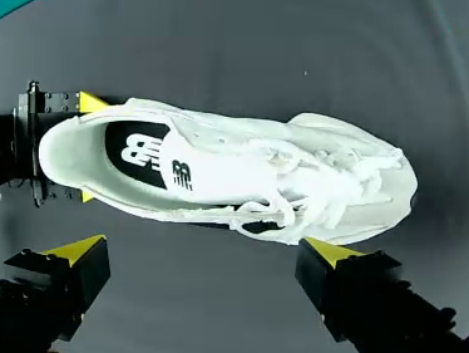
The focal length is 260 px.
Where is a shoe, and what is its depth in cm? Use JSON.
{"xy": [286, 175], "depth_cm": 14.9}
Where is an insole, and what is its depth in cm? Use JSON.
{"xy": [147, 156], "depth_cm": 22.1}
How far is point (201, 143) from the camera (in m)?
0.159
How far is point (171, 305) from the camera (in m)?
0.270
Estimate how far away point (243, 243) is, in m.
0.245
